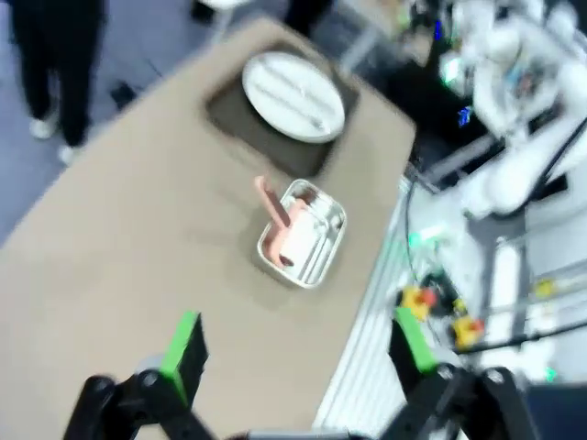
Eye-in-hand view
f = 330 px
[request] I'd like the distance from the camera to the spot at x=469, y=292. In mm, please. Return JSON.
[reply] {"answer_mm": 1011}
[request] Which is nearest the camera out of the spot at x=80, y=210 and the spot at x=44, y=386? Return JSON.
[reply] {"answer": "spot at x=44, y=386"}
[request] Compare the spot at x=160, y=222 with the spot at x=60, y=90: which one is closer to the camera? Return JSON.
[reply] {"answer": "spot at x=160, y=222"}
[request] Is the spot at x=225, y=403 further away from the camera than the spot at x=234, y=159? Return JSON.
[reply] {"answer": false}
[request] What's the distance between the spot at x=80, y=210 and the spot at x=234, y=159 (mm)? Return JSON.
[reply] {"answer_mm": 305}
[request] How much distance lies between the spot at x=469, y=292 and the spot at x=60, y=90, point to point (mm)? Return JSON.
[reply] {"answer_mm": 1677}
